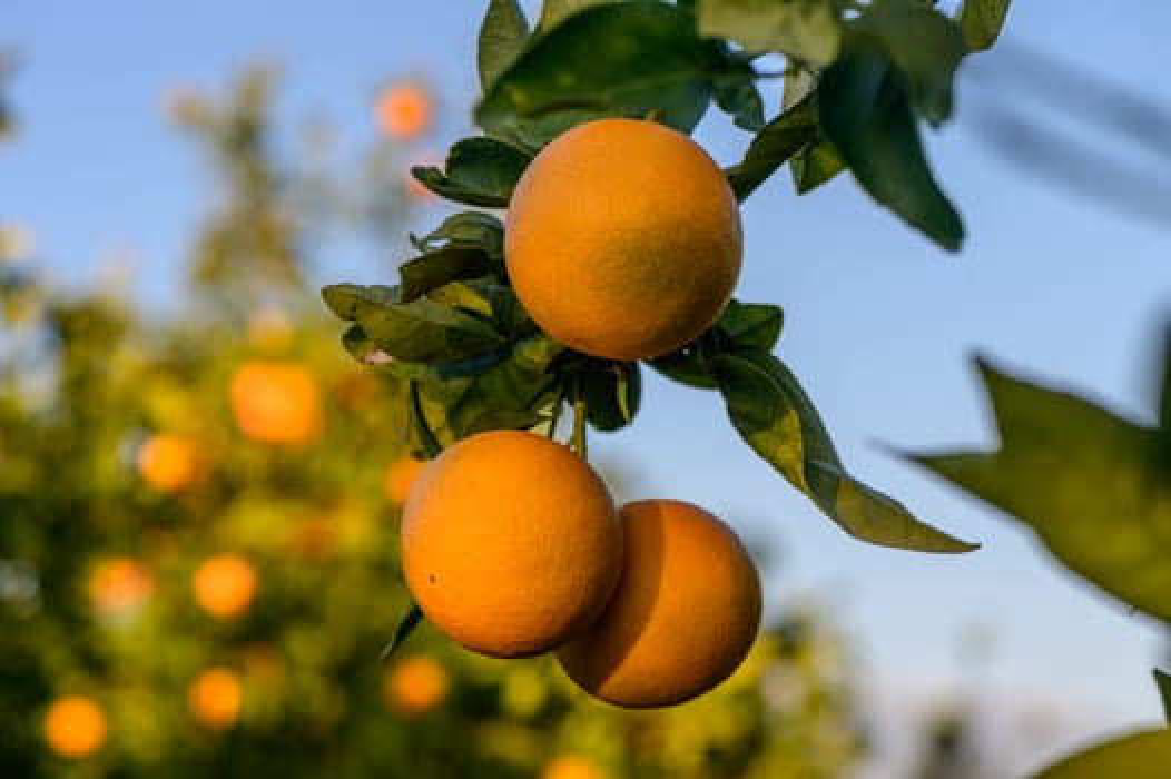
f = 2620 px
The segment joining the orange fruit @ (x=624, y=239) and the green leaf @ (x=813, y=455) has a length of 97 millimetres.
The z-distance from the camera to the orange fruit @ (x=624, y=239) is 779 millimetres.
Straight-line distance, the cluster of oranges @ (x=544, y=501) to point (x=388, y=314): 80 millimetres.
The green leaf @ (x=813, y=455) is at a depth of 819 millimetres.
From the look of it, the cluster of oranges is 824 millimetres from the camera.
The distance of point (x=706, y=277) from point (x=842, y=506) is about 82 millimetres.
